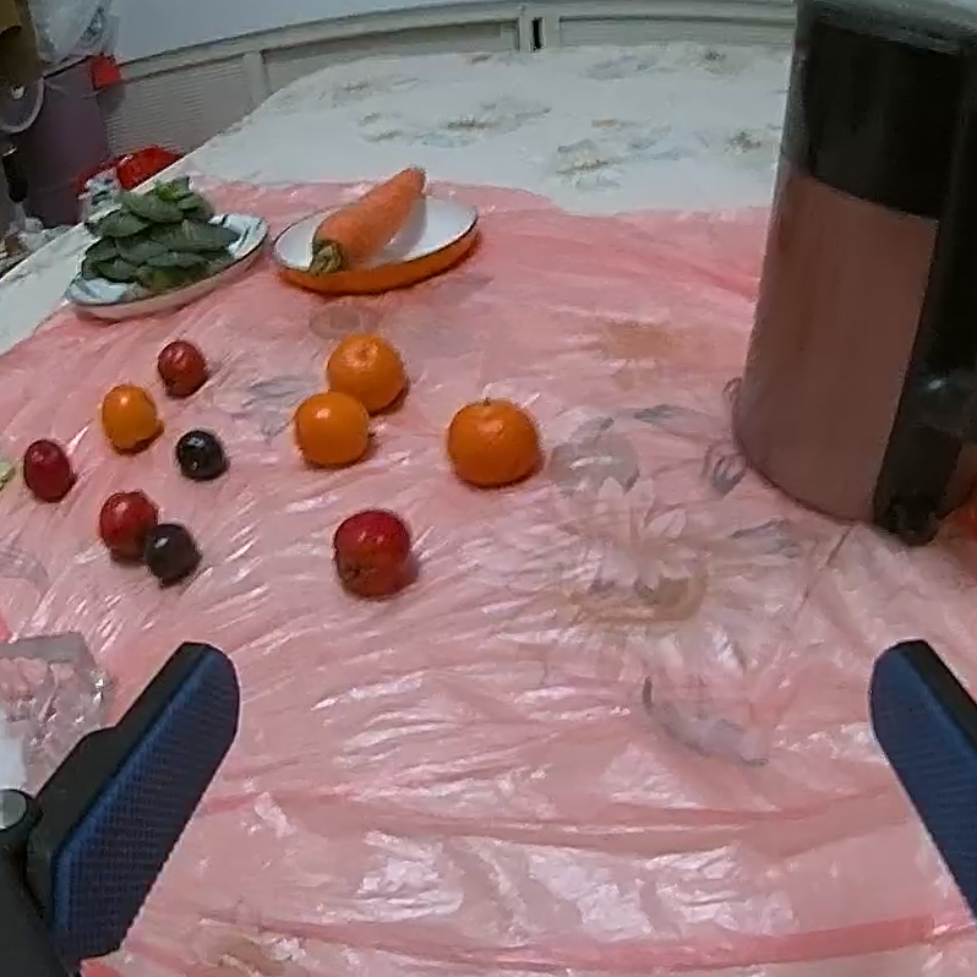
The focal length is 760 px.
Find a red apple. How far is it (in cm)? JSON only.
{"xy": [375, 542], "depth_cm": 29.5}
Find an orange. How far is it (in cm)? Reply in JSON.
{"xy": [490, 437], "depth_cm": 35.3}
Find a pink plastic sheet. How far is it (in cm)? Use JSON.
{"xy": [558, 868], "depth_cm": 19.4}
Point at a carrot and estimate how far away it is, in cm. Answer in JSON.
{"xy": [361, 227], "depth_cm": 55.2}
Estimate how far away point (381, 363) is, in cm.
41.5
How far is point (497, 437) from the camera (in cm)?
35.3
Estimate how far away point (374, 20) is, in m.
1.83
